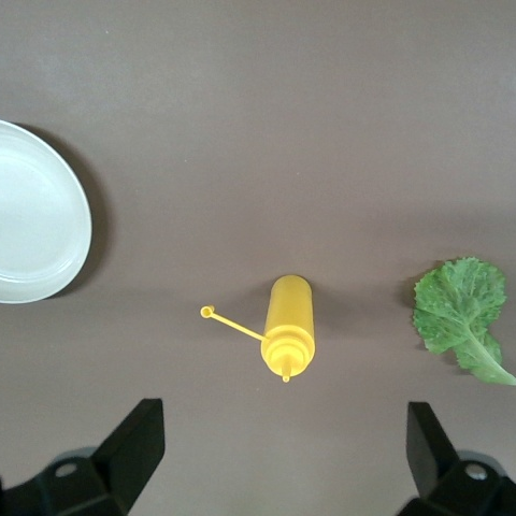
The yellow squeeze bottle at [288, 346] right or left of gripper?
left
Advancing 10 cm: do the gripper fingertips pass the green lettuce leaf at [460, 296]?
no
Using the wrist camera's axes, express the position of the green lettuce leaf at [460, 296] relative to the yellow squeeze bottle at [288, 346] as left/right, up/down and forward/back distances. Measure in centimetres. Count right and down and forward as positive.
[19.0, -3.1, 13.2]
